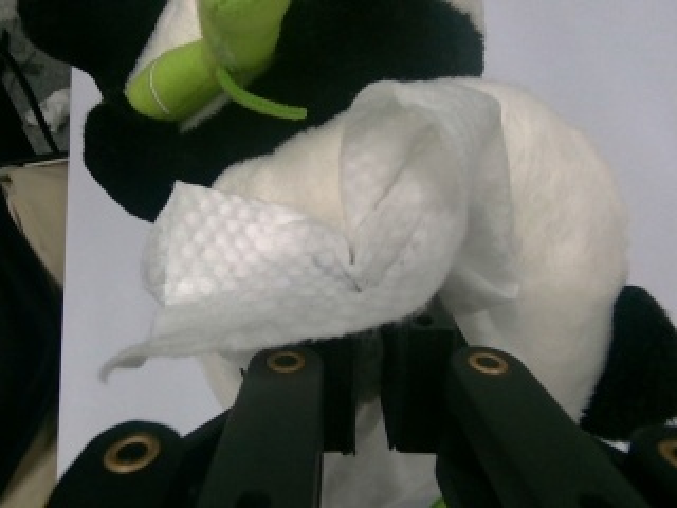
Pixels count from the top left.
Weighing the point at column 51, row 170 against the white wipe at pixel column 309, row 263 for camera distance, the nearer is the white wipe at pixel column 309, row 263.
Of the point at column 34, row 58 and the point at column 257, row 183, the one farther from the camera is the point at column 34, row 58.
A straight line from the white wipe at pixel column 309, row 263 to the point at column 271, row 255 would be 0.8 cm long.
